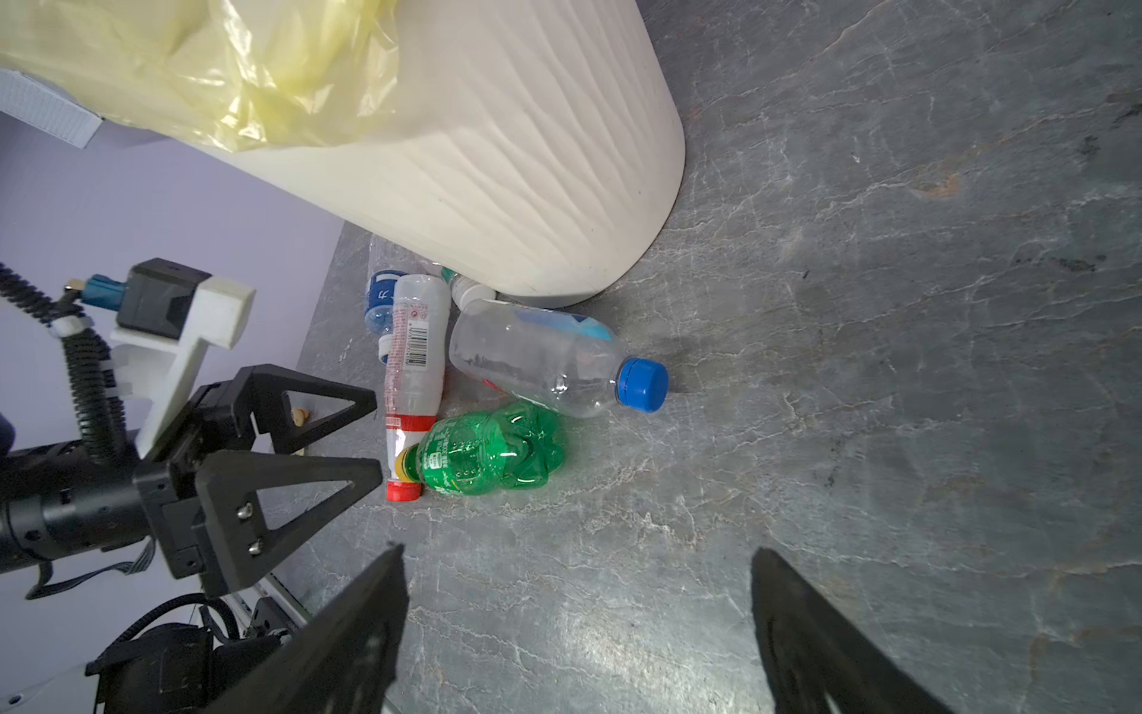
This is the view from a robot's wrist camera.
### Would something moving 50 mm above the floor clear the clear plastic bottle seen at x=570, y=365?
nope

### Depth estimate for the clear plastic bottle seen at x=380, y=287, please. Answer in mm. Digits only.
434

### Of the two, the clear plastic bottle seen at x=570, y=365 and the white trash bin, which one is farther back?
clear plastic bottle

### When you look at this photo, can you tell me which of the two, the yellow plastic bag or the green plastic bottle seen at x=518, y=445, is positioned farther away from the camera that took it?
green plastic bottle

